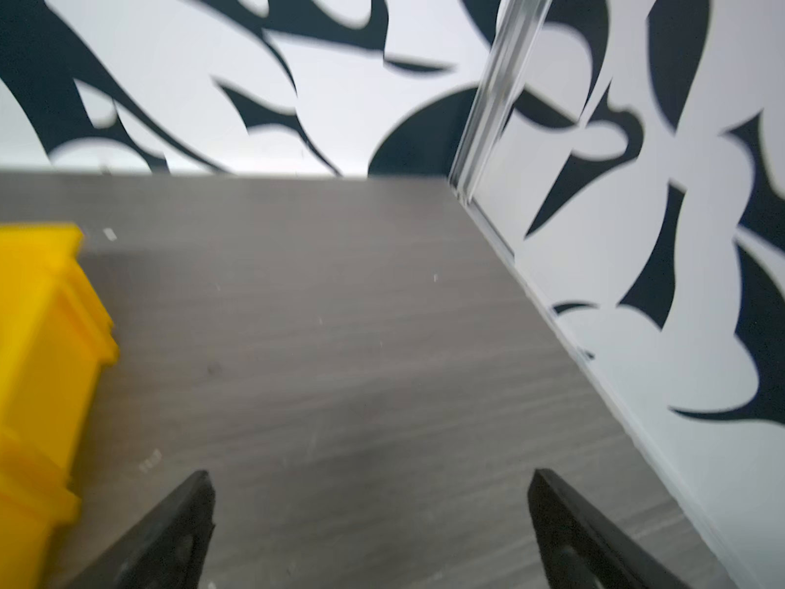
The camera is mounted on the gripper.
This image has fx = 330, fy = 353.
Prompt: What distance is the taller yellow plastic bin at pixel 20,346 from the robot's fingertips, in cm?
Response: Roughly 15.8 cm.

